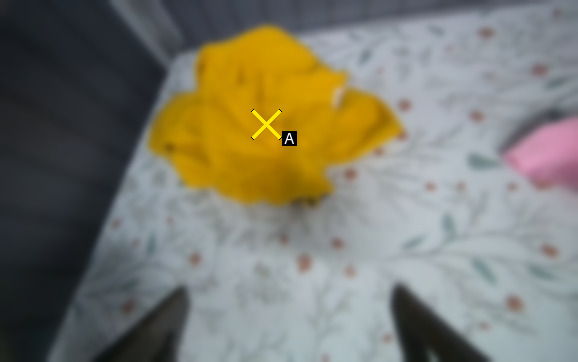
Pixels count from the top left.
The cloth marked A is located 6.7 inches from the end effector's fingertips.
